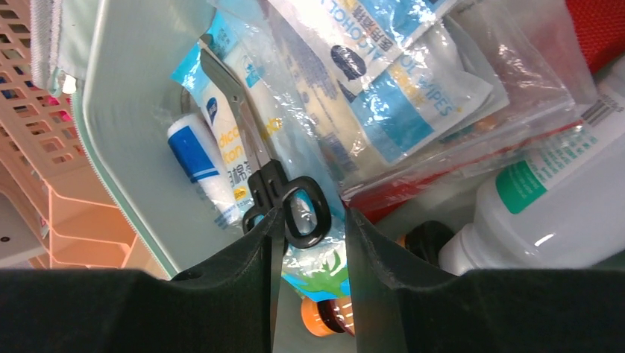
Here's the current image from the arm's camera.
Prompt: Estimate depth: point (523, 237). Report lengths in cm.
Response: Roughly 10.8 cm from the viewpoint.

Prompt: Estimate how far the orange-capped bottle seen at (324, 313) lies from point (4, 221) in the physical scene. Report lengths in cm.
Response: roughly 40.9 cm

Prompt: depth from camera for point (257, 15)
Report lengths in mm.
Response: Close to 150 mm.

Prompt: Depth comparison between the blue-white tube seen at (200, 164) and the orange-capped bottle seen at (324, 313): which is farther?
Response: My answer is the blue-white tube.

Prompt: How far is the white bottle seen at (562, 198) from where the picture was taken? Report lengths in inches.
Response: The depth is 3.9 in.

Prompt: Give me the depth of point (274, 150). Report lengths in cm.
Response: It's roughly 16.4 cm from the lens.

